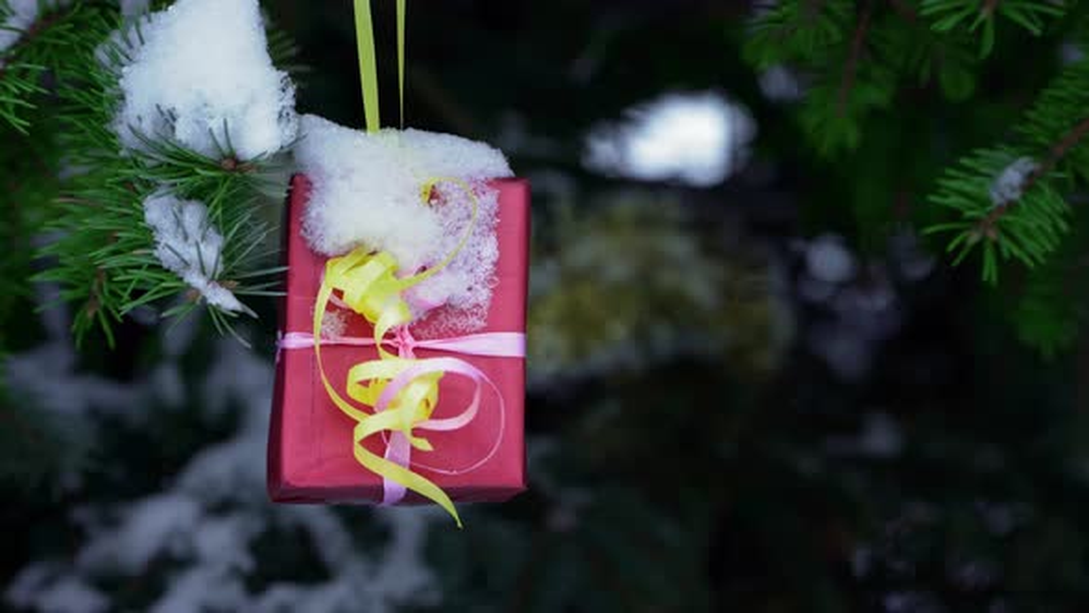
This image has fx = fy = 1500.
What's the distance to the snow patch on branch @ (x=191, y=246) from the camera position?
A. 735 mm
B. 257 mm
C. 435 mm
C
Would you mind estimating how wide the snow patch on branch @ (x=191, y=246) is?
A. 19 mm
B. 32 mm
A
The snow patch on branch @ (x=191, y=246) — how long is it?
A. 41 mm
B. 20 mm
A
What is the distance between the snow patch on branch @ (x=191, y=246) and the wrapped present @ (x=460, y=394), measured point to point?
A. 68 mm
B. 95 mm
B
